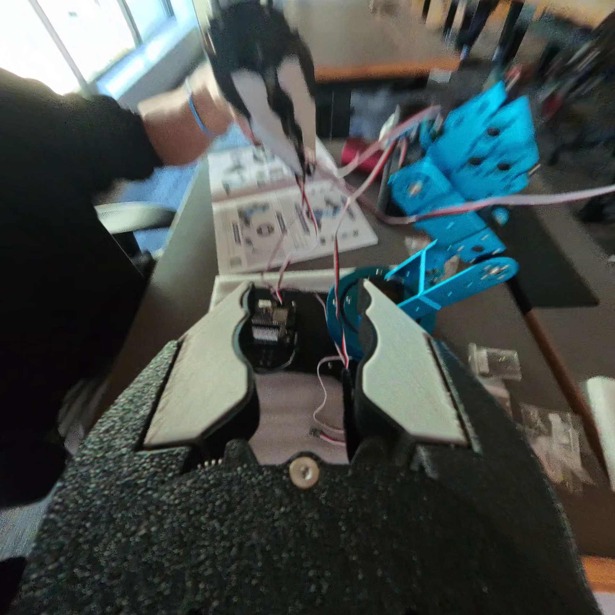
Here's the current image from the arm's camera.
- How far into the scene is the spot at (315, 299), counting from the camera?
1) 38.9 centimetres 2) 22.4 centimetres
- 1
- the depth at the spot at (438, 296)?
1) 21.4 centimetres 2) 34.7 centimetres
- 1
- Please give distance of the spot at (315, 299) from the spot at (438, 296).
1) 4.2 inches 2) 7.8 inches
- 2
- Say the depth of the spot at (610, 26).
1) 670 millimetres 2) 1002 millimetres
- 1
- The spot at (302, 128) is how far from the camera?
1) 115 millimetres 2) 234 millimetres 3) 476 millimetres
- 2
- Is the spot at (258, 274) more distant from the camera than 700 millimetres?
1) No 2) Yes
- 1
